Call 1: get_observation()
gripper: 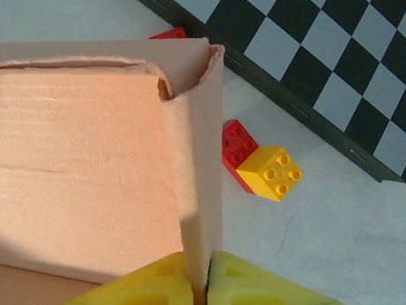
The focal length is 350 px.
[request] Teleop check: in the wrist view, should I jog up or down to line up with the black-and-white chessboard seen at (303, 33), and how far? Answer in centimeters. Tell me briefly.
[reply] Roughly 2.3 cm up.
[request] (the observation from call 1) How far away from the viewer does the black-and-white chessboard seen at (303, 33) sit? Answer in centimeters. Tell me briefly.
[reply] It's 30.3 cm away.
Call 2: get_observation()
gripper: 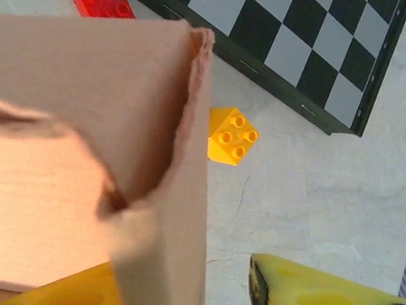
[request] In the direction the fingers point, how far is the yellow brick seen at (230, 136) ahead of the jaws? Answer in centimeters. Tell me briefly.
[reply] 16.0 cm in the pointing direction.
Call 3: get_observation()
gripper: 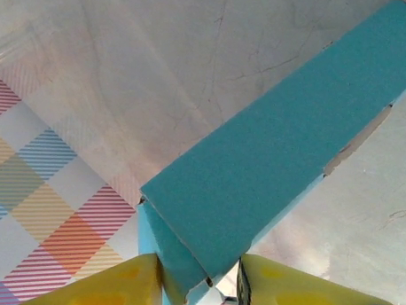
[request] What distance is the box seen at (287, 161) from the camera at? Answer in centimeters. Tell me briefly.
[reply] That's 9.5 cm.
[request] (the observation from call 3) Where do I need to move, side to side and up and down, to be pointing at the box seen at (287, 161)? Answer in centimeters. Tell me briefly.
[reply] 2.4 cm right and 2.5 cm up, roughly.
